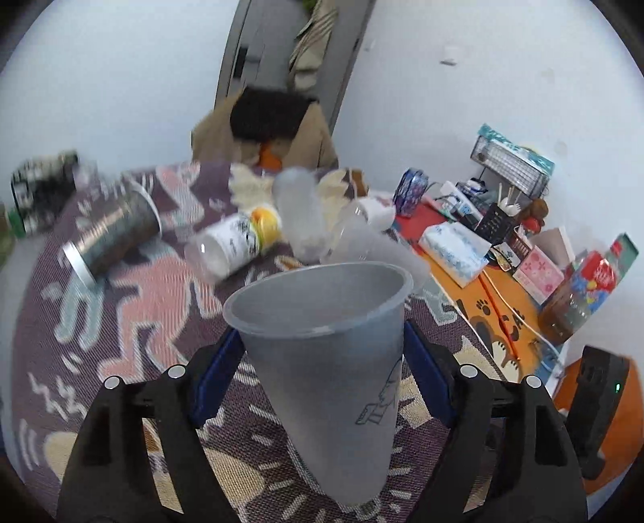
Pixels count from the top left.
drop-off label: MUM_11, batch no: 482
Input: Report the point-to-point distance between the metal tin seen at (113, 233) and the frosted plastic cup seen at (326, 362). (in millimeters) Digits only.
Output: 299
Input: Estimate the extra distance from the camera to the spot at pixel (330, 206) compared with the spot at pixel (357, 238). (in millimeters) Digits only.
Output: 160
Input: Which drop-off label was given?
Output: MUM_11
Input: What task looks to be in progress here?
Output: It looks like a plastic cup is being picked up or moved over a patterned cloth with other containers on it.
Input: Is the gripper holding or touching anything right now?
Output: It appears to have a translucent plastic cup between its two fingers.
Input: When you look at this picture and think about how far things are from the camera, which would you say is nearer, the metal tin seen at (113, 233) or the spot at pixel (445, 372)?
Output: spot at pixel (445, 372)
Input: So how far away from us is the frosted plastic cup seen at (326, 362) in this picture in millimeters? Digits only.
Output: 75
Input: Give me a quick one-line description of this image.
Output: A wide-angle view of a black gripper at a translucent cup, with a patterned cloth, assorted containers, a cluttered desk and a draped chair near a door behind it.
